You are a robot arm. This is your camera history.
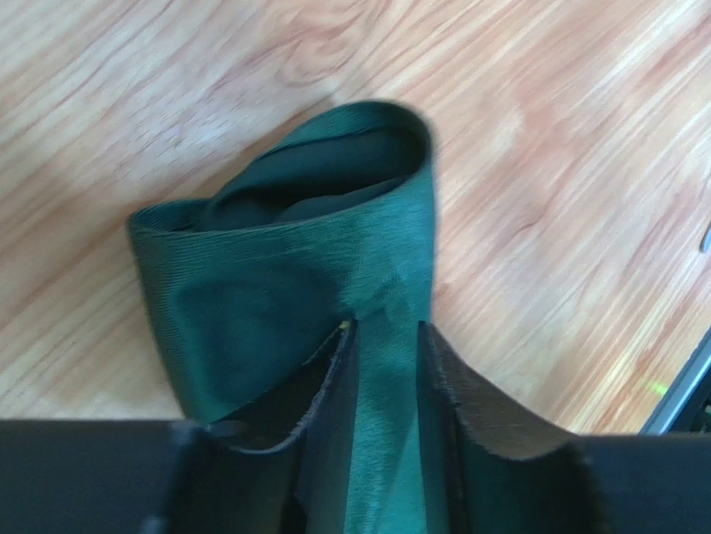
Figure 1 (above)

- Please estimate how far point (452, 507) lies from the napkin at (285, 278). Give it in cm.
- 7 centimetres.
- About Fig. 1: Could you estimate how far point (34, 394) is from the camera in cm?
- 12 centimetres.
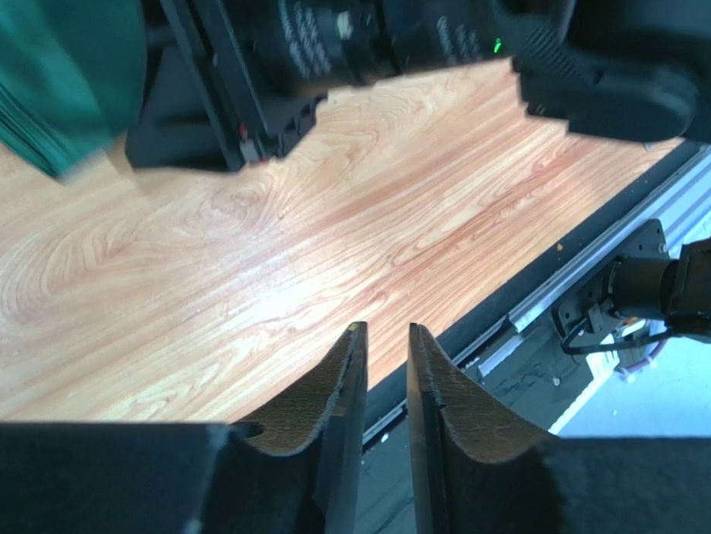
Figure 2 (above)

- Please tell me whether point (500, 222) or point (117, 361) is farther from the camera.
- Point (500, 222).
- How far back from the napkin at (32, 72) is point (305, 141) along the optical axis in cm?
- 9 centimetres.
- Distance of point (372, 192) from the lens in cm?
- 37 centimetres.
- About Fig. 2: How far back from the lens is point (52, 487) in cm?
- 3 centimetres.
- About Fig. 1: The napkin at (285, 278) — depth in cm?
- 12 centimetres.
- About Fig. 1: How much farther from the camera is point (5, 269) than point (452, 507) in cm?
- 3 centimetres.
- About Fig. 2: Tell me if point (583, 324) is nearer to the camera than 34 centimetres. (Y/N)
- N.
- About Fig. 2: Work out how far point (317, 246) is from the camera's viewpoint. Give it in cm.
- 35 centimetres.
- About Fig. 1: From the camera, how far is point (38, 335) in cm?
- 12 centimetres.
